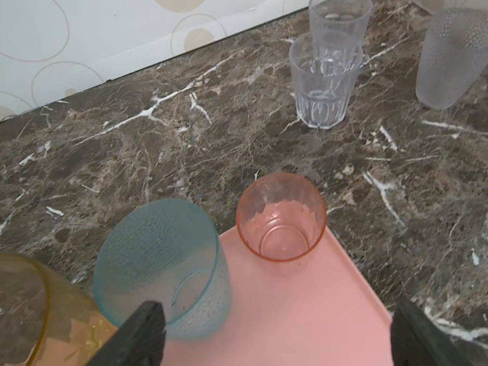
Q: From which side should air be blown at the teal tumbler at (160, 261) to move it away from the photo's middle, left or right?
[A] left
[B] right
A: [B]
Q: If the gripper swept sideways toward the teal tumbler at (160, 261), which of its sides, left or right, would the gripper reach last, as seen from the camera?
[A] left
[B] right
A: [A]
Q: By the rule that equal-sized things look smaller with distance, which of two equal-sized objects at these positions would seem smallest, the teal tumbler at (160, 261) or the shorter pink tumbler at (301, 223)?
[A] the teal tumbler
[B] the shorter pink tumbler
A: [B]
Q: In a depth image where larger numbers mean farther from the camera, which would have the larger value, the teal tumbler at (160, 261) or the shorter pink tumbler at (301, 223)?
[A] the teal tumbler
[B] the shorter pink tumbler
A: [B]
